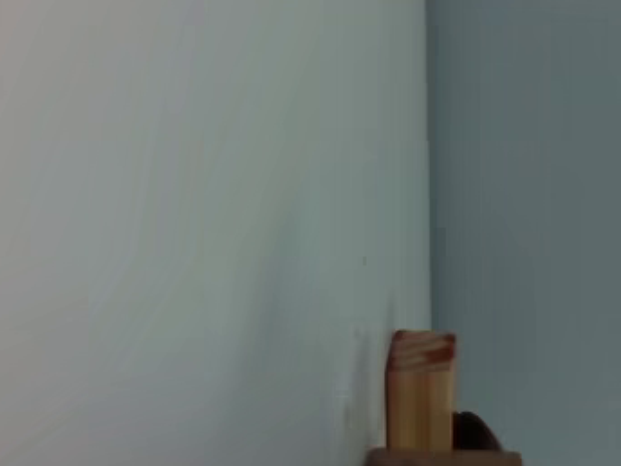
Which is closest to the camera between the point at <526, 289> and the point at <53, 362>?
point at <53, 362>
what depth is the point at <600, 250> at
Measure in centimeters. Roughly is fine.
50
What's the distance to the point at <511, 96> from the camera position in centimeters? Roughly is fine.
49
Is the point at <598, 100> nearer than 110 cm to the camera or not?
yep
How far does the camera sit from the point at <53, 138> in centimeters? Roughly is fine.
6
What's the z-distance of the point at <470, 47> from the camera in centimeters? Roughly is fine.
49
